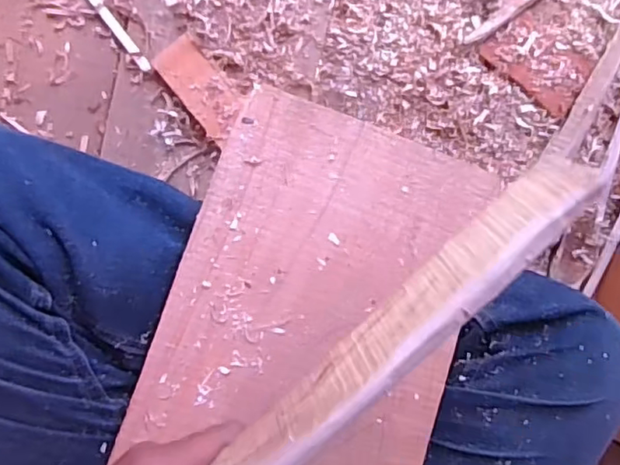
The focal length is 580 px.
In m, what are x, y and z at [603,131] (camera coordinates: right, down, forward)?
(0.300, -0.102, 0.593)

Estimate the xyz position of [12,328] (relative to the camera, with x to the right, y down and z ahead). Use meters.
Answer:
(-0.171, 0.056, 0.339)

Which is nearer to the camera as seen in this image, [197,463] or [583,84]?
[197,463]

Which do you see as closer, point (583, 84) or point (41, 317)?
point (41, 317)

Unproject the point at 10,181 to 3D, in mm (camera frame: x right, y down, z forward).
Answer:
(-170, -28, 342)

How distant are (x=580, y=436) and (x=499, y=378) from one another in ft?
0.235

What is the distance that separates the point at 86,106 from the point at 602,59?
0.497 metres

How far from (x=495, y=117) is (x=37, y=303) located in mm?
450

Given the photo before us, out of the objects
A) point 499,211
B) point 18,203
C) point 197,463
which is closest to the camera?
point 499,211

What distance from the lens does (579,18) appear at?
586 mm

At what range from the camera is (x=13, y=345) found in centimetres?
34.1

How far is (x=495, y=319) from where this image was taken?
0.400 meters

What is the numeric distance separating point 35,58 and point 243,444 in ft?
1.460

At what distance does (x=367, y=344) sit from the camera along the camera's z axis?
0.234 metres

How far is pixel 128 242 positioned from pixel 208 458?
0.170 m

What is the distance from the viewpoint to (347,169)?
414mm

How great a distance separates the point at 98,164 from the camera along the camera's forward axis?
401 millimetres

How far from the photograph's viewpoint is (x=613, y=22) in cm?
58.5

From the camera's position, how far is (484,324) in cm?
40.1

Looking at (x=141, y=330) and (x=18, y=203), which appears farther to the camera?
(x=141, y=330)

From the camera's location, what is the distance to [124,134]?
563 mm

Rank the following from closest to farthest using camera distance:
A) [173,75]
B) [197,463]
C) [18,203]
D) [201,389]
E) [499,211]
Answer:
[499,211], [197,463], [18,203], [201,389], [173,75]

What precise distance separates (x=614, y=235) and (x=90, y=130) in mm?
522
